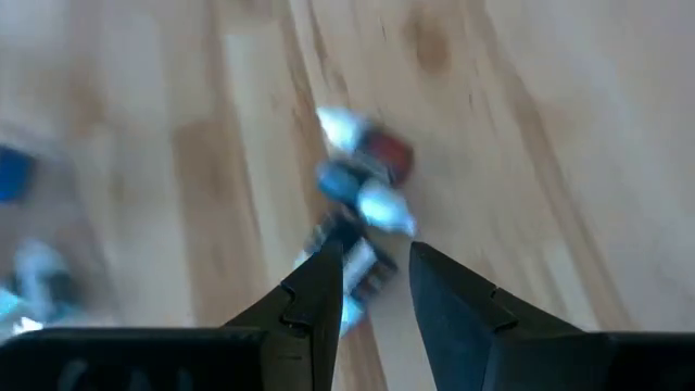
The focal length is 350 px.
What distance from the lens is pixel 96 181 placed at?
21.7 cm

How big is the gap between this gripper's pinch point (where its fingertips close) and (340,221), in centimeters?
5.4

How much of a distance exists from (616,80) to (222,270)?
0.209 metres

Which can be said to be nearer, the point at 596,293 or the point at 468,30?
the point at 596,293

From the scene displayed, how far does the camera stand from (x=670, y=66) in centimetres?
15.2

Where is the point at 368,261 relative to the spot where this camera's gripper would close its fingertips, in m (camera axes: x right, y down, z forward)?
(-0.002, 0.008, 0.043)

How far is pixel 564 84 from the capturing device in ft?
0.530

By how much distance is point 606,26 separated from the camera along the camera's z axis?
162 mm

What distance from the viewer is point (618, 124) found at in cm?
15.3

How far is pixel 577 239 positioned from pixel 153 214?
216 mm

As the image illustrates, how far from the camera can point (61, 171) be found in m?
0.225

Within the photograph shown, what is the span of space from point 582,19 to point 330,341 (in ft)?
0.611

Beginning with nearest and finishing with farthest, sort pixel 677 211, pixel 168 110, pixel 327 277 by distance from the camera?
pixel 327 277 → pixel 677 211 → pixel 168 110

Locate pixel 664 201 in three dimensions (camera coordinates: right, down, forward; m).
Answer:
(0.128, 0.001, 0.142)

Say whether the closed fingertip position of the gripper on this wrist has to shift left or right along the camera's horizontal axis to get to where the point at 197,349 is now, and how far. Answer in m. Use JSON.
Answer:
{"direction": "left", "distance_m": 0.025}

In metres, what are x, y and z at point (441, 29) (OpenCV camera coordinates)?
(0.048, -0.088, 0.182)

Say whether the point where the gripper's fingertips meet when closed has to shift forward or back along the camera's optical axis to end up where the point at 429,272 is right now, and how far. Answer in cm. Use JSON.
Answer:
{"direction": "back", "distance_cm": 2.2}

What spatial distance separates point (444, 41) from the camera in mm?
180

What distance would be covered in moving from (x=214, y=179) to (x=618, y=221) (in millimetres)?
195

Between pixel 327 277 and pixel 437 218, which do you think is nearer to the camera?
pixel 327 277

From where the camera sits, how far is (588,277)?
143mm

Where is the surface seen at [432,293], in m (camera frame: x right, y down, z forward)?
(0.020, 0.023, 0.085)

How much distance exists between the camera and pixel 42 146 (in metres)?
0.234

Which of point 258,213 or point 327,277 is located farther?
point 258,213

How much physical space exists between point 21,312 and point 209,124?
0.146m

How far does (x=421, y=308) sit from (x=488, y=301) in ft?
0.092

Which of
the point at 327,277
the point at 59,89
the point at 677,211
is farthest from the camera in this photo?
the point at 59,89
